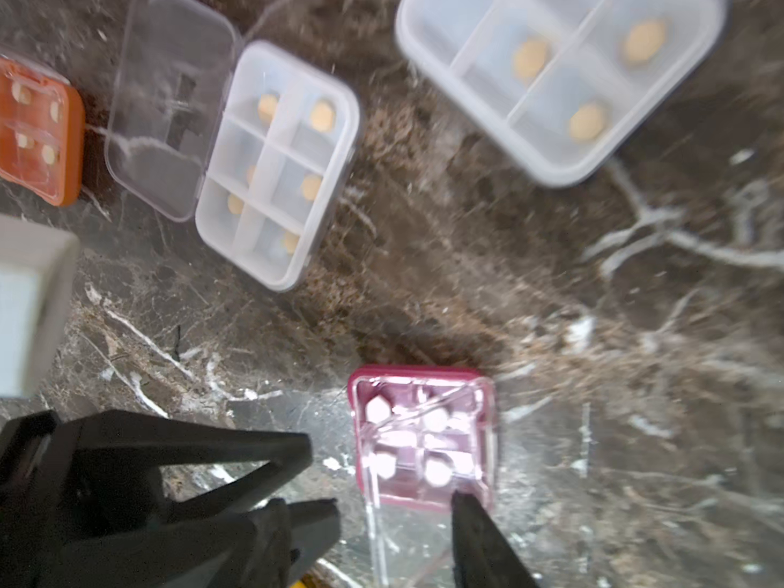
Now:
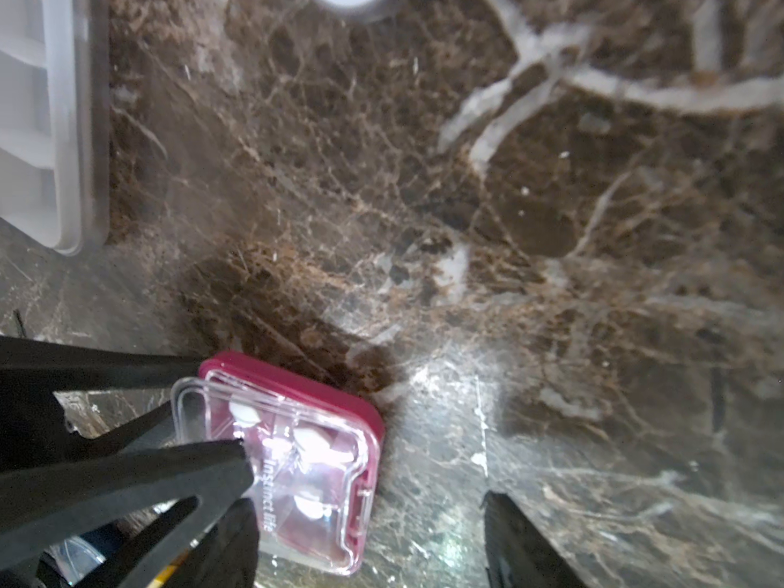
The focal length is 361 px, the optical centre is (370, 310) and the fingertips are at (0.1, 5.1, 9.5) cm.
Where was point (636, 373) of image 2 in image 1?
[696, 407]
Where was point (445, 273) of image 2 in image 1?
[574, 333]
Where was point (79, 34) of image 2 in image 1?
[348, 158]
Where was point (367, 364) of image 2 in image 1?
[502, 391]
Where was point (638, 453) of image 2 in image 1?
[695, 462]
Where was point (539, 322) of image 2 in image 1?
[636, 370]
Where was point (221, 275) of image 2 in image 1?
[395, 318]
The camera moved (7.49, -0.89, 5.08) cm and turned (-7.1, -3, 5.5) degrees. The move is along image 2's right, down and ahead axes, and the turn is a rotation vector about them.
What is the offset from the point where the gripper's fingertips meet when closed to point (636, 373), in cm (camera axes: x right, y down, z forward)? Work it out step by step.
In image 1: (696, 407)
Lens distortion: small
With the camera's turn undone = (696, 407) rotated by (7.1, 3, -5.5) degrees = (731, 331)
Shift in x = 731 − 636 = 95 px
Pixels from centre = 731 − 370 = 361 px
Depth = (focal length × move right − pixels from centre × move ahead) ÷ shift = (361 × 7.49 − 361 × 5.08) ÷ 95 = (2703.89 − 1833.88) ÷ 95 = 870.01 ÷ 95 = 9.2 cm
Right of the camera = (x − centre x) × depth ÷ focal length = (636 − 370) × 9.2 ÷ 361 = 6.8 cm
Down from the camera = (y − centre y) × depth ÷ focal length = (373 − 310) × 9.2 ÷ 361 = 1.6 cm
From the fingertips = (right, down, depth) − fingertips = (6.8, 1.6, 9.2) − (0.1, 5.1, 9.5) = (6.7, -3.5, -0.3) cm
Between the fingers? no
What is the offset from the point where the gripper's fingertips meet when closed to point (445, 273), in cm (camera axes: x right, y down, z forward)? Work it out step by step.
In image 1: (574, 333)
Lens distortion: small
With the camera's turn undone = (574, 333) rotated by (7.1, 3, -5.5) degrees = (600, 267)
Shift in x = 600 − 445 = 155 px
Pixels from centre = 600 − 370 = 230 px
Depth = (focal length × move right − pixels from centre × move ahead) ÷ shift = (361 × 7.49 − 230 × 5.08) ÷ 155 = (2703.89 − 1168.4) ÷ 155 = 1535.49 ÷ 155 = 9.9 cm
Right of the camera = (x − centre x) × depth ÷ focal length = (445 − 370) × 9.9 ÷ 361 = 2.1 cm
Down from the camera = (y − centre y) × depth ÷ focal length = (273 − 310) × 9.9 ÷ 361 = -1.0 cm
From the fingertips = (right, down, depth) − fingertips = (2.1, -1.0, 9.9) − (0.1, 5.1, 9.5) = (2.0, -6.1, 0.4) cm
Between the fingers? no
